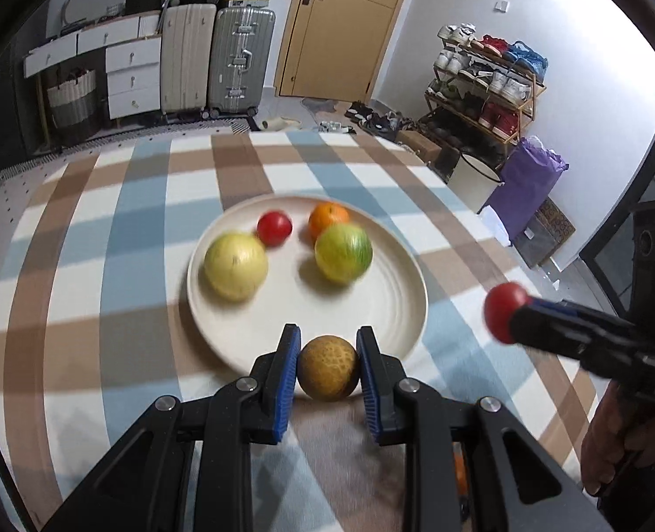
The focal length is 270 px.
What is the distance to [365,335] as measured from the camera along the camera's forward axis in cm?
11.2

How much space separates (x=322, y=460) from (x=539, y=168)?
1.653 meters

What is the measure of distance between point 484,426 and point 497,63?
2117 millimetres

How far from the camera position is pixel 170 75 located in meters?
1.296

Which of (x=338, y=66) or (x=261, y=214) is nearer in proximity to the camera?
(x=261, y=214)

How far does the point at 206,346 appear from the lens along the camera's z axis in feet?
0.692

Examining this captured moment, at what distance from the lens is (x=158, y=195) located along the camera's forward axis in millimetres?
313

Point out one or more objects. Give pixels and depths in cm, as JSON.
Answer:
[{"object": "yellow fruit", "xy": [234, 265], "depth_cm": 20.8}, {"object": "green-yellow fruit", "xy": [342, 252], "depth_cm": 25.0}, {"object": "small red tomato", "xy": [274, 227], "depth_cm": 28.3}, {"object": "round tan fruit", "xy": [329, 367], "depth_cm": 10.2}, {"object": "cream plate", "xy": [392, 304], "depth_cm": 28.3}]

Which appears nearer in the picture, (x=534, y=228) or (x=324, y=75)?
(x=534, y=228)

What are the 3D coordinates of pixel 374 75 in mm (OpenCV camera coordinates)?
(563, -2304, 2655)

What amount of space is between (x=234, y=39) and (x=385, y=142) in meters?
1.617

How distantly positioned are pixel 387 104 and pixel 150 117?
2.534m

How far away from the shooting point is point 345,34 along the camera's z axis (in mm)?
2133

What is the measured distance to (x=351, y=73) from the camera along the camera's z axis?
257.9 centimetres

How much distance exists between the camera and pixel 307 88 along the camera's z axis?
2602 mm

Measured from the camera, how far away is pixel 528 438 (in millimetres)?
46

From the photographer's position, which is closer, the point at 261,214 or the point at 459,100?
the point at 261,214

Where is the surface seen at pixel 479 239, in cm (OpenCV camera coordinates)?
(27.2, -4.7, 43.1)
